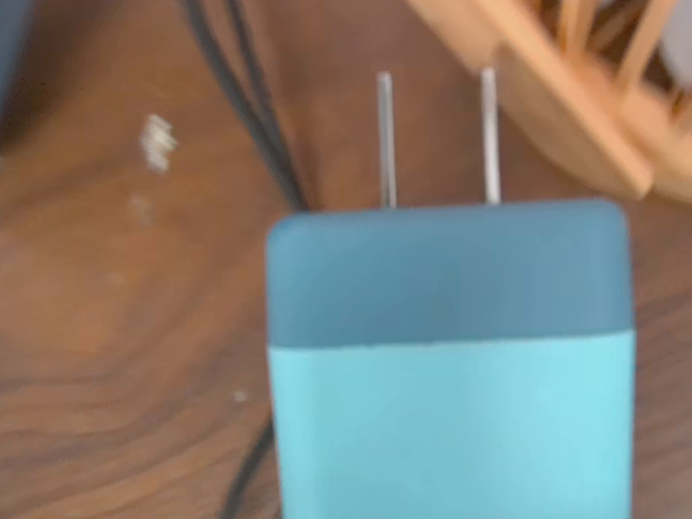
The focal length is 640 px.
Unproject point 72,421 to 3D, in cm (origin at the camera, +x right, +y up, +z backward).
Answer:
(-6.3, -3.5, -14.9)

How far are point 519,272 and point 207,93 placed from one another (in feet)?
0.331

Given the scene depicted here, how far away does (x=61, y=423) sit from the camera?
149 millimetres

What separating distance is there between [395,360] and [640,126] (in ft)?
0.181

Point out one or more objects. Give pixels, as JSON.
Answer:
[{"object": "teal adapter", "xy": [449, 410]}]

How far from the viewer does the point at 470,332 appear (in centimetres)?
6.5

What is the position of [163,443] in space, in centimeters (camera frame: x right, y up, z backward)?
(-4.0, -3.8, -14.2)

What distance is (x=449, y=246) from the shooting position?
0.066 m

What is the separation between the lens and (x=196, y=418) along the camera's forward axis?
14.1 cm

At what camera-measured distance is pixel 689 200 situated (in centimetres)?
11.8

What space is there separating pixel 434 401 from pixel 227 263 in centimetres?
8.4

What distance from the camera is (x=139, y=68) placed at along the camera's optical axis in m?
0.151

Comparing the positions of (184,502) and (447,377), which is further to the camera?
(184,502)

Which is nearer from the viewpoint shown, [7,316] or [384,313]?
[384,313]

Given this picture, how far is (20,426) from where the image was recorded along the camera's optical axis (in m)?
0.152

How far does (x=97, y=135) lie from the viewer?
6.02 inches

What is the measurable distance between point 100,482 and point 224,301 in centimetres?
4.8
